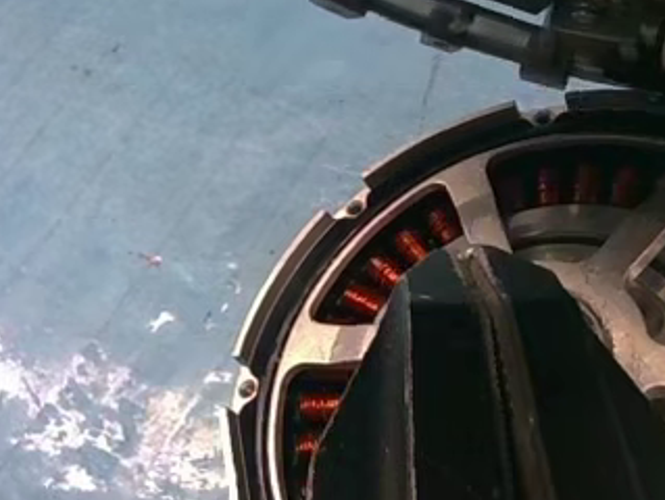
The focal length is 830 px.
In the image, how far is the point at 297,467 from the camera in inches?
4.63

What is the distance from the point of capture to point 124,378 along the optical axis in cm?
18.3

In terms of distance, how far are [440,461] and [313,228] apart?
0.077m

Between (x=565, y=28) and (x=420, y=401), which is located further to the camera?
(x=565, y=28)

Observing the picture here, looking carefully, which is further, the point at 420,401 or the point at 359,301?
the point at 359,301

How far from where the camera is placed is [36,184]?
0.235 meters

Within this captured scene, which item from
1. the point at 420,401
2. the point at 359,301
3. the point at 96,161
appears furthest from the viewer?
the point at 96,161

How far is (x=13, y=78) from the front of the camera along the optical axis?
10.75 inches

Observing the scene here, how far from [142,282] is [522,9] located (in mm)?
120

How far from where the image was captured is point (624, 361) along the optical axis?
0.107m

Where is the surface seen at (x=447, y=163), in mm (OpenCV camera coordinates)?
(19, -14, 135)

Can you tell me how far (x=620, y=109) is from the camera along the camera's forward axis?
12.2 cm

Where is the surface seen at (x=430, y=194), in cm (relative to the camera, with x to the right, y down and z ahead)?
(1.6, -0.9, 13.3)

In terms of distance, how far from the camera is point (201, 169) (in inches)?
8.29

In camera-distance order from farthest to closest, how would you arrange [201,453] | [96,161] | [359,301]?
[96,161]
[201,453]
[359,301]

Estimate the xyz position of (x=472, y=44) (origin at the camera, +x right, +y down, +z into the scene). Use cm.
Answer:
(2.2, -3.1, 12.4)

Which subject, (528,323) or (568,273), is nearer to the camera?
(528,323)

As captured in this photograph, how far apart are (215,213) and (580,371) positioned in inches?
5.49

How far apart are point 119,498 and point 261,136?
0.091 metres

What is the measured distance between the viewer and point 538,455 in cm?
6.3

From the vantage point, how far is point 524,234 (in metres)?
0.123

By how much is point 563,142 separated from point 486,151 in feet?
0.043

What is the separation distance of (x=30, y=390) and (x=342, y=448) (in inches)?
5.57
